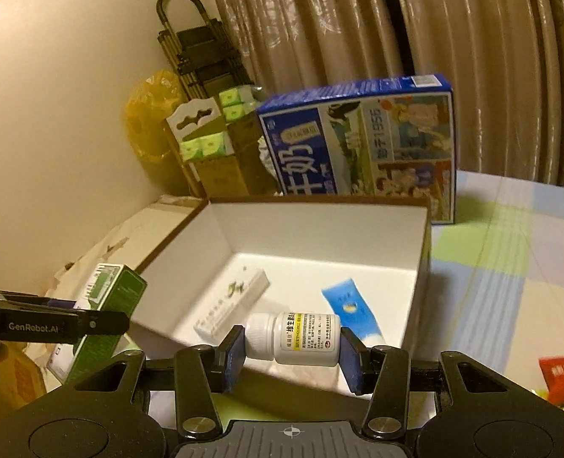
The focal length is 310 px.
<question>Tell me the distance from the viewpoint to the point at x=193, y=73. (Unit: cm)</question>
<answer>166.7cm</answer>
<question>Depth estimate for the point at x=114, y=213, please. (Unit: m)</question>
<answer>1.593m</answer>
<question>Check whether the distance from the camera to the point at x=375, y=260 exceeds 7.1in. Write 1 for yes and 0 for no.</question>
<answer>1</answer>
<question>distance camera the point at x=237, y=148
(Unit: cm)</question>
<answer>124.4cm</answer>
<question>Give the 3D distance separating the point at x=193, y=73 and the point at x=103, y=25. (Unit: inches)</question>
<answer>25.1in</answer>
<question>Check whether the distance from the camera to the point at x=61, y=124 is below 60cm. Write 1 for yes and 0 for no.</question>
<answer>0</answer>
